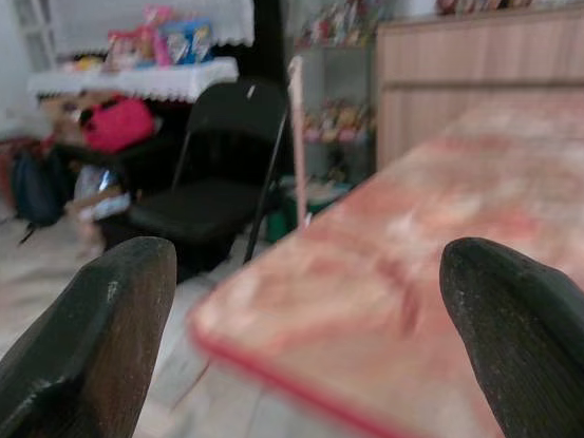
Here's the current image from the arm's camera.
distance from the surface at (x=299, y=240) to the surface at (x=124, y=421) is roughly 294 mm
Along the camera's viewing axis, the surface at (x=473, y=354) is 91 mm out.
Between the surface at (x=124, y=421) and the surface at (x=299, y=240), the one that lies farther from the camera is the surface at (x=299, y=240).
